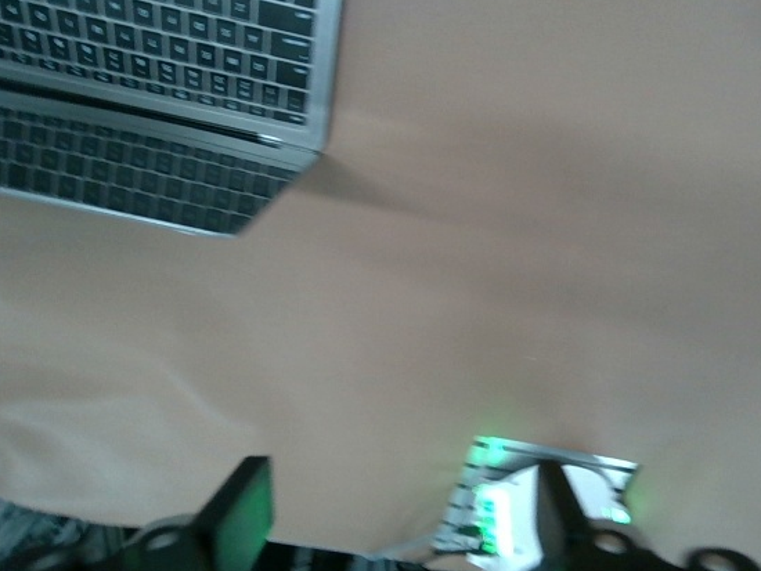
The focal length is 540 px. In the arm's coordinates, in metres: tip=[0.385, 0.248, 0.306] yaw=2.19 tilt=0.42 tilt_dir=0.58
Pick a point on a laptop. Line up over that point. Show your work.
Laptop: at (166, 73)
Going straight down, the gripper lands at: (430, 160)
Gap right in the image ≈ -0.194 m
Gap up in the image ≈ 0.068 m
Image right, in the arm's axes = (cos(yaw), sin(yaw)) = (cos(2.19), sin(2.19)) = (-0.580, 0.814)
Image up, in the arm's axes = (-sin(yaw), cos(yaw)) = (-0.814, -0.580)
Move = gap right · image right + gap up · image up = -0.194 · (-0.580, 0.814) + 0.068 · (-0.814, -0.580) = (0.057, -0.197) m
Target = tip + move = (0.385, 0.248) + (0.057, -0.197) = (0.442, 0.051) m
Length of the move = √(0.057² + (-0.197)²) = 0.205 m
Lined up before the move (within 0.02 m)? 0.205 ≥ 0.02, so no
